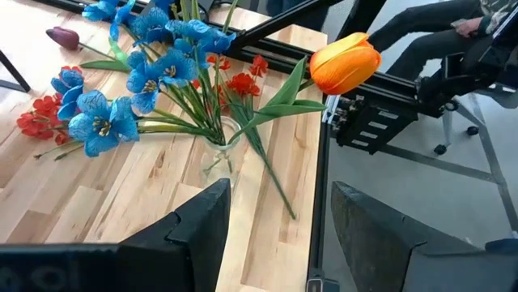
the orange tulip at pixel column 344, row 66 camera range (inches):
6.7
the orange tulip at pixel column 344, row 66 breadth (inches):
1.7
